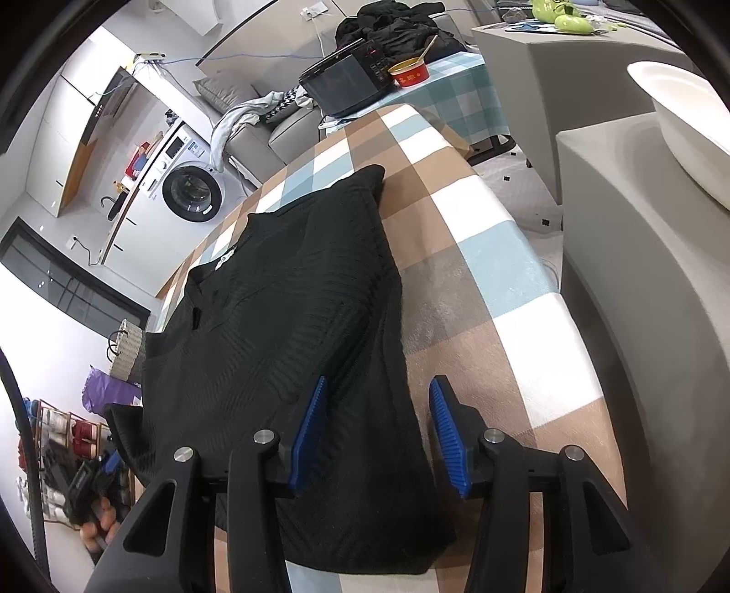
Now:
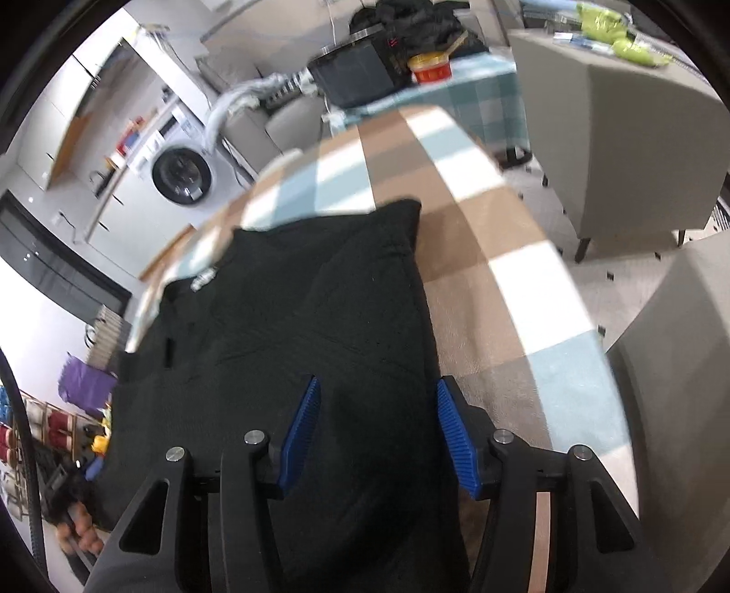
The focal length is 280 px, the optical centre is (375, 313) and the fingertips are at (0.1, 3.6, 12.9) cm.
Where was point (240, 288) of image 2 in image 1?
[255, 255]
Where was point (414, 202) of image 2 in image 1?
[379, 166]
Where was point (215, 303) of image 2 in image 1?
[234, 272]
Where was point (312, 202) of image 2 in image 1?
[310, 187]
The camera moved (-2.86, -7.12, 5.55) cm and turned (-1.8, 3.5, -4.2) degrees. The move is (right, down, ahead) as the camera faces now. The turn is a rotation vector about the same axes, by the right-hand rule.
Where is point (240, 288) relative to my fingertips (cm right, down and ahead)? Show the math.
Match in image 1: (255, 255)
Lens distortion: too large to triangulate
Estimated depth ≈ 25.2 cm
Right of the camera ≈ -13.3 cm
Down from the camera ≈ -2.6 cm
From the fingertips = (right, down, depth) - fingertips = (-13.3, -2.6, 25.2) - (0.1, 3.6, 12.9) = (-13.4, -6.2, 12.3) cm
Between the fingers? no
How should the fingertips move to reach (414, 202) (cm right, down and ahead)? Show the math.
Match in image 1: (379, 166)
Lens distortion: too large to triangulate
Estimated depth ≈ 19.0 cm
Right of the camera ≈ 2.9 cm
Down from the camera ≈ -8.1 cm
From the fingertips = (right, down, depth) - fingertips = (2.9, -8.1, 19.0) - (0.1, 3.6, 12.9) = (2.8, -11.7, 6.1) cm
Between the fingers? no
